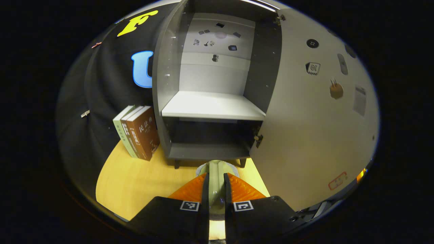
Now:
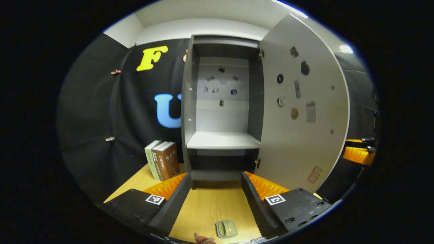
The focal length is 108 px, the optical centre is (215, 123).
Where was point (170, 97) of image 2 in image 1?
[150, 53]
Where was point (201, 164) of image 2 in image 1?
[184, 134]
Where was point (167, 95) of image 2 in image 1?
[147, 52]
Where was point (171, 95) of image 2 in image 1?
[152, 52]
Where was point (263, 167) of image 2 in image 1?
[265, 148]
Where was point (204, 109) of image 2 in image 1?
[191, 64]
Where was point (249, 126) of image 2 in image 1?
[247, 88]
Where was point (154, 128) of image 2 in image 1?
[129, 90]
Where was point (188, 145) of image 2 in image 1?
[163, 113]
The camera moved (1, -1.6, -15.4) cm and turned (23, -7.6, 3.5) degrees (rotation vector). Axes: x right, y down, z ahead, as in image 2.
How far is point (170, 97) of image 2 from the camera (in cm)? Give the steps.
Match in image 1: (150, 53)
Lens distortion: too large to triangulate
Estimated depth ≈ 76.4 cm
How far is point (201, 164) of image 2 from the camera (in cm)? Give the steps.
Match in image 1: (184, 134)
Lens distortion: too large to triangulate
Estimated depth ≈ 57.0 cm
